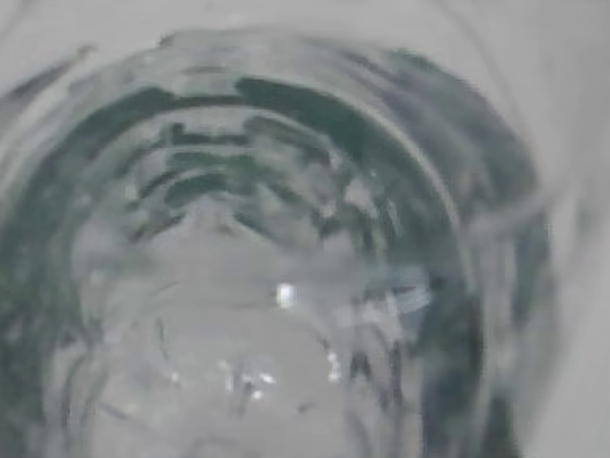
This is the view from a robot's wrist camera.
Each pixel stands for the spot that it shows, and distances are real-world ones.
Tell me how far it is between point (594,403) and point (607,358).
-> 0.020 metres
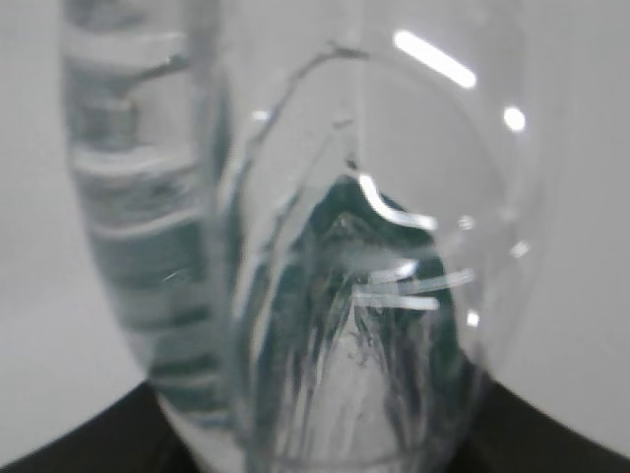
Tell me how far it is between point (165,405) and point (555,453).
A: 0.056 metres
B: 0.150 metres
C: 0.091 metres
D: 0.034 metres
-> A
